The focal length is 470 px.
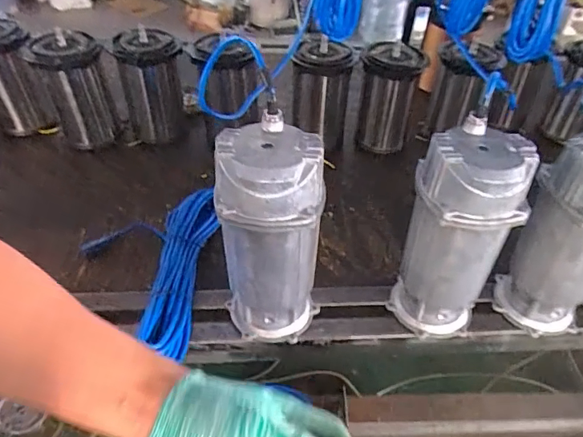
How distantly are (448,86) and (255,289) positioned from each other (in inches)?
28.05

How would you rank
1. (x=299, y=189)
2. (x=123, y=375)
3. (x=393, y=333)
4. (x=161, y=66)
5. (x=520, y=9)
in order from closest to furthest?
(x=123, y=375) < (x=299, y=189) < (x=393, y=333) < (x=520, y=9) < (x=161, y=66)

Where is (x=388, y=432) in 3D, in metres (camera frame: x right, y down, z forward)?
(0.132, 0.291, 0.610)

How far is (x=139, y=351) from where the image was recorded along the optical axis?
361 millimetres

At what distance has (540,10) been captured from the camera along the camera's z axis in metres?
0.770

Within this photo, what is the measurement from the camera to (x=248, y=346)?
0.695m

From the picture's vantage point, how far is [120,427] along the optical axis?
34.9 centimetres

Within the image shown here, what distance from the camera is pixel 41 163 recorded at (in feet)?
3.752

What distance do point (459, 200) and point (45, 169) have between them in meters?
0.977

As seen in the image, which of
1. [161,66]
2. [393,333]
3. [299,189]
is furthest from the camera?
[161,66]

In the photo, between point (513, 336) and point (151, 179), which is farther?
point (151, 179)

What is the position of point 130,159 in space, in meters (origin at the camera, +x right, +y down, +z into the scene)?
(-0.360, -0.130, 1.097)

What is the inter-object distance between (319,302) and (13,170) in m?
0.838

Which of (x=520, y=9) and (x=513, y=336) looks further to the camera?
(x=520, y=9)

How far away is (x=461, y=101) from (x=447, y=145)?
586 millimetres

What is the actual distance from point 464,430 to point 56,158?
102.7 centimetres

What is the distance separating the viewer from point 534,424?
0.614 meters

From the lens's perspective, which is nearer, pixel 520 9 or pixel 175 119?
pixel 520 9

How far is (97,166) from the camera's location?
3.686ft

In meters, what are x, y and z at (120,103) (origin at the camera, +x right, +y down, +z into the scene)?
(-0.367, -0.246, 1.067)

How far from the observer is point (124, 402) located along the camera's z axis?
0.346 metres

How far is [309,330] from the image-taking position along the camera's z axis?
703mm

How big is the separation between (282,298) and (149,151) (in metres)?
0.599
